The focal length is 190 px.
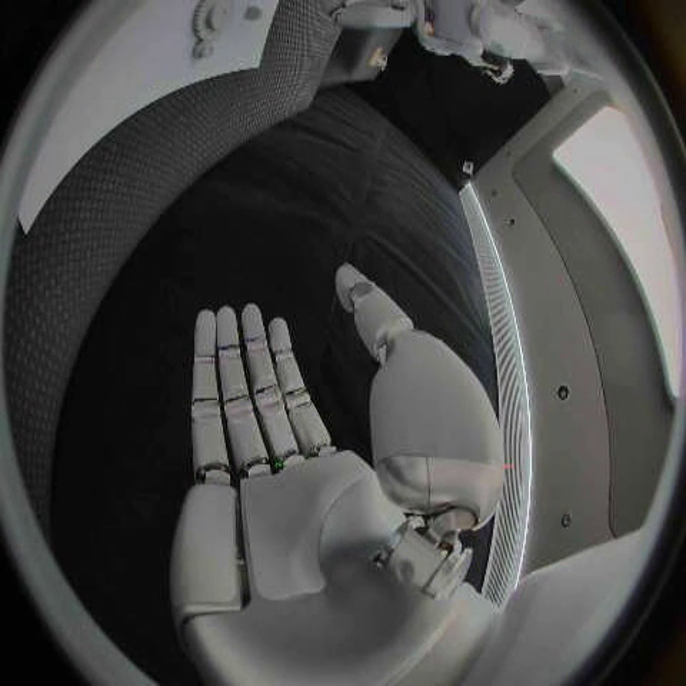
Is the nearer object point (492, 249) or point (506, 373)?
point (506, 373)

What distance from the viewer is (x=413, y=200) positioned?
1.261m

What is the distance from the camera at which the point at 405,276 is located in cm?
96.7

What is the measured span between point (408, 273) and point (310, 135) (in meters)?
0.927

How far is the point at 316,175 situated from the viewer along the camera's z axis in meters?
0.858

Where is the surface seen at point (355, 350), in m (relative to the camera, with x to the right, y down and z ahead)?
(0.064, 0.028, 0.704)

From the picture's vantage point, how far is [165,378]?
34.7cm

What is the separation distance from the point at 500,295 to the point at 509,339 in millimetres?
356

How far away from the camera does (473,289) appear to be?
54.48 inches

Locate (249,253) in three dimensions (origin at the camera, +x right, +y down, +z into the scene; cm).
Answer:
(-30.5, -24.3, 60.1)

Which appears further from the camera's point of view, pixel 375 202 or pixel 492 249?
pixel 492 249

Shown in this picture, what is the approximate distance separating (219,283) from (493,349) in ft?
6.224

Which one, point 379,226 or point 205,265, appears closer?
point 205,265

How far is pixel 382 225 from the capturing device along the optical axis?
98.9 centimetres

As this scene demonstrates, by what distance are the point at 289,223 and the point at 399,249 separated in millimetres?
617

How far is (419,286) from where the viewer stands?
100.4 centimetres

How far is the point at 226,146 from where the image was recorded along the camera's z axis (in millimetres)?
258
